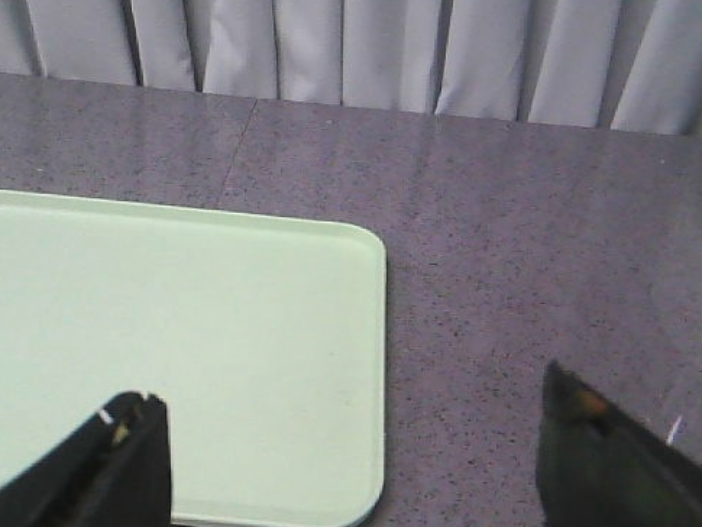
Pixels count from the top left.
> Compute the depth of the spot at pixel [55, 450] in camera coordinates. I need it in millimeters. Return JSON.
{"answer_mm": 92}
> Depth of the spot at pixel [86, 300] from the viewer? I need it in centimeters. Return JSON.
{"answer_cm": 46.1}
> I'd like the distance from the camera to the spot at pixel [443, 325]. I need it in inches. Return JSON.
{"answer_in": 18.7}
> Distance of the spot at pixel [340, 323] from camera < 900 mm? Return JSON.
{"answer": true}
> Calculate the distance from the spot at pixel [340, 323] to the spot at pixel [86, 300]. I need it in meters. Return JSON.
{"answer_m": 0.166}
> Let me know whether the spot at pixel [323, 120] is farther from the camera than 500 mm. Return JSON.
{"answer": true}
